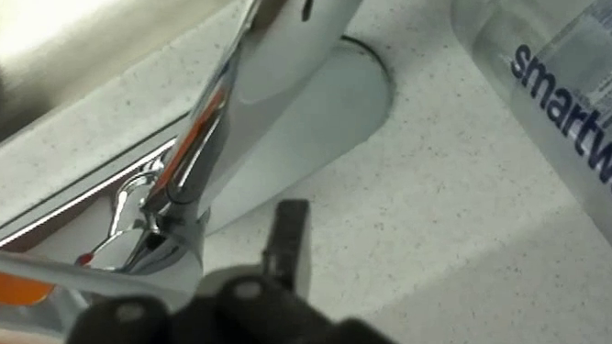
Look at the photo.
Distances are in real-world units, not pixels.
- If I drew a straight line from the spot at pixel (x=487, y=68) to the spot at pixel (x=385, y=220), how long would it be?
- 5.1 inches
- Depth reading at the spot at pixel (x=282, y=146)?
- 13.6 inches
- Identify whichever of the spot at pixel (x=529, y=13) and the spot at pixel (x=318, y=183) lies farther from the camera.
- the spot at pixel (x=318, y=183)
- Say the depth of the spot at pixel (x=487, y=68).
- 11.0 inches
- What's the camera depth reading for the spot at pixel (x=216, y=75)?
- 8.6 inches
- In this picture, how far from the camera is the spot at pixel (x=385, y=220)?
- 15.1 inches
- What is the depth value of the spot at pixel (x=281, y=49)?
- 7.2 inches
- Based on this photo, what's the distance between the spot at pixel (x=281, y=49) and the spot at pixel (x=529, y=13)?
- 4.5 inches
